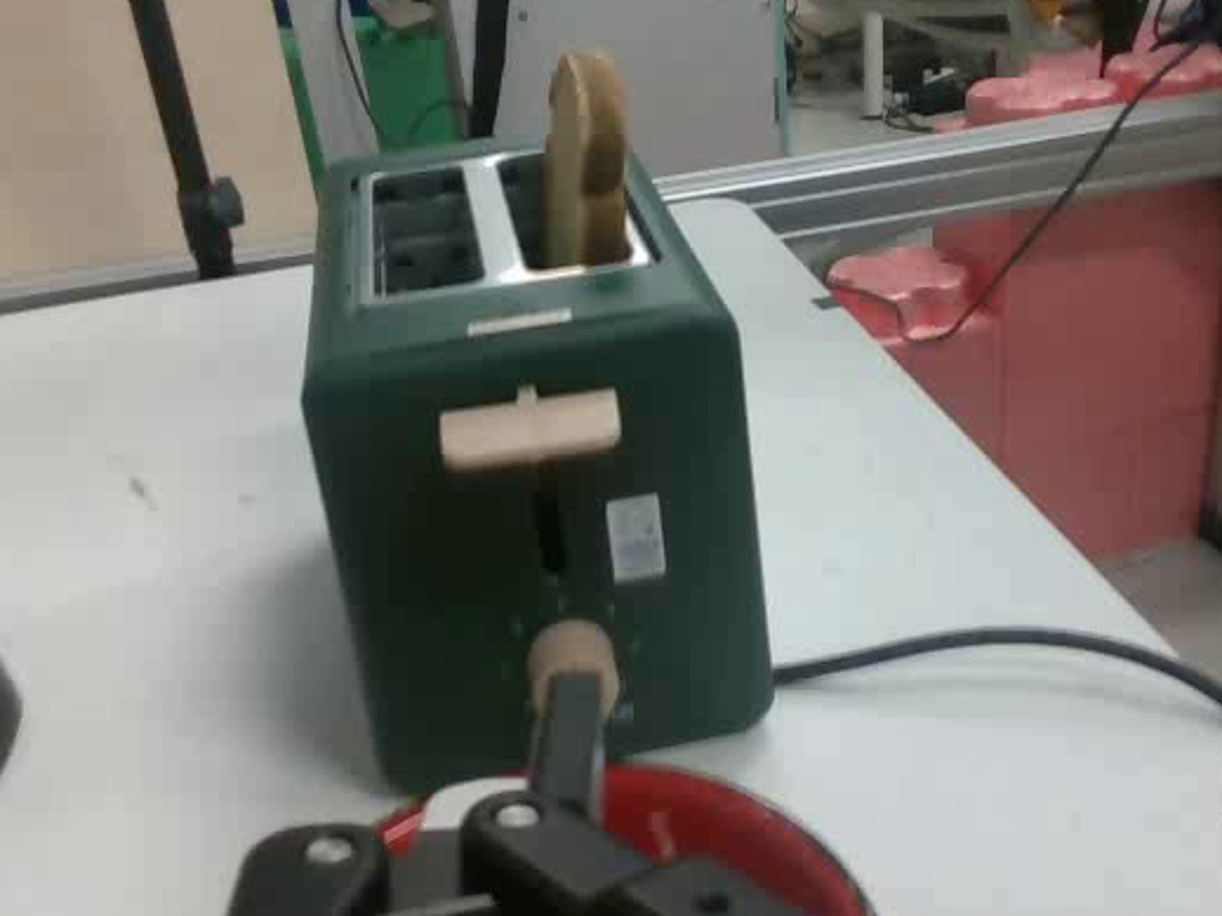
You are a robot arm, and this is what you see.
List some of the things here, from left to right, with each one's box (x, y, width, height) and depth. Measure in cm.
- green toaster: [301, 141, 471, 653], 38.8 cm
- bread slice: [544, 52, 87, 216], 44.6 cm
- pink plastic stool: [829, 247, 174, 215], 131.5 cm

